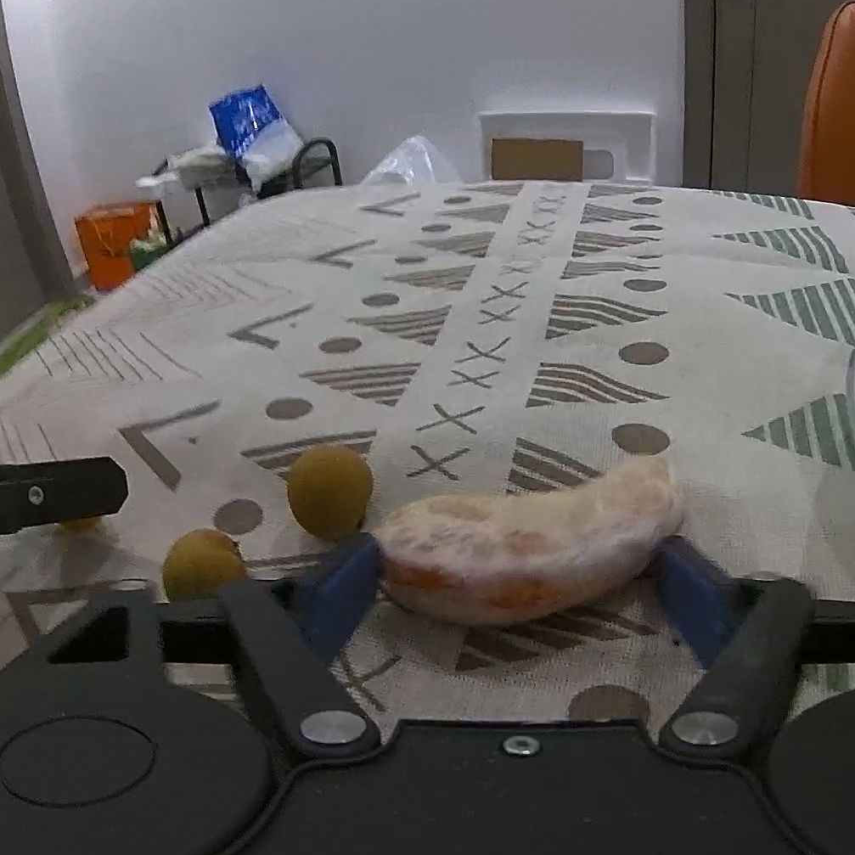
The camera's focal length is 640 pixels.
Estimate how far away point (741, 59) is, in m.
1.33
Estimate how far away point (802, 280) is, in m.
0.29
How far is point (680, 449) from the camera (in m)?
0.20
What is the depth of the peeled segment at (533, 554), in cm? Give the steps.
Real span ≈ 3.0 cm
Opposite edges: (523, 494), (545, 615)
Apparent span = √((545 − 523)² + (615 − 494)²) = 123 px
Depth = focal length × real span ÷ apparent span = 640 × 3.0 ÷ 123 = 15.6 cm
